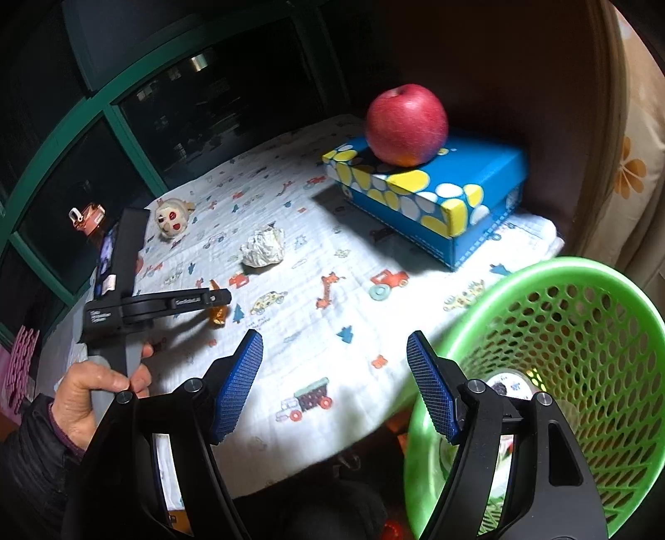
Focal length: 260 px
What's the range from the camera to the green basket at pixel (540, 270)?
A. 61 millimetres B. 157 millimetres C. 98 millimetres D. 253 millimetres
B
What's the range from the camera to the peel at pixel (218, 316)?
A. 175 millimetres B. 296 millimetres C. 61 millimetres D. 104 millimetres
B
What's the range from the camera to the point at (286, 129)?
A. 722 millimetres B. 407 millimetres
A
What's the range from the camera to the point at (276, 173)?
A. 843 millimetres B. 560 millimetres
B
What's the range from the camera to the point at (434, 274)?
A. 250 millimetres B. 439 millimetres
A
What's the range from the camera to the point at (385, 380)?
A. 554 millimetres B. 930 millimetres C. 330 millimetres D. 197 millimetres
D
